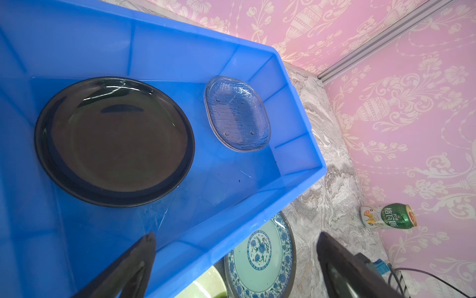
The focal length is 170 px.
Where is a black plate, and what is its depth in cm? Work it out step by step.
Location: (114, 142)
Endpoints: (114, 77), (114, 206)
Span in the image = 206 - 77 = 129 px
True span ~ 14.0 cm
Depth = focal length * true span / span in the image = 170 * 14.0 / 129 = 18.4 cm
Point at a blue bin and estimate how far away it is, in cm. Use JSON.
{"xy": [67, 41], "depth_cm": 16.2}
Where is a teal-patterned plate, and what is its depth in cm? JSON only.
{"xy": [260, 263], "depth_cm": 27.3}
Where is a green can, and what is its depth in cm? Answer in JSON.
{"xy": [394, 215], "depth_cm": 46.0}
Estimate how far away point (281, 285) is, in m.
0.276
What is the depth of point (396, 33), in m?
0.552
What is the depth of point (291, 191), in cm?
22.6
